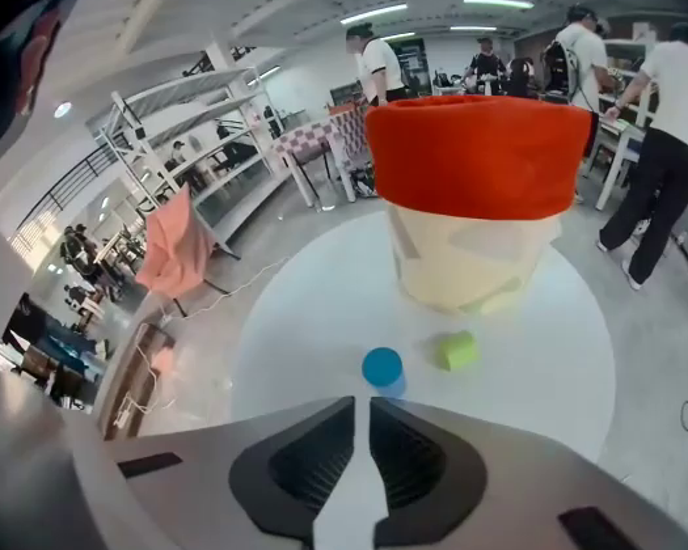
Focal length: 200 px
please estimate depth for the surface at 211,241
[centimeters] 155.6 cm
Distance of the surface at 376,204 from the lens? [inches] 64.2 in
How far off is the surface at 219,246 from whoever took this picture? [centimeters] 188.5 cm
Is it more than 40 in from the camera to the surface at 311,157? Yes
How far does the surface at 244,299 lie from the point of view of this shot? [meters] 1.396 m
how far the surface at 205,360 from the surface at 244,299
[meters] 0.516 m
